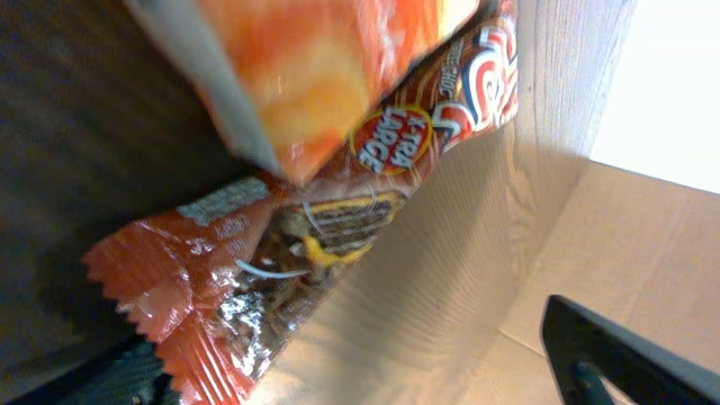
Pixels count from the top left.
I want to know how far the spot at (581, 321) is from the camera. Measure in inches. Around 3.0 inches.
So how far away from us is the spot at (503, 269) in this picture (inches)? 17.8 inches, roughly.
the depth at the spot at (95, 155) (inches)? Estimated at 2.6 inches.
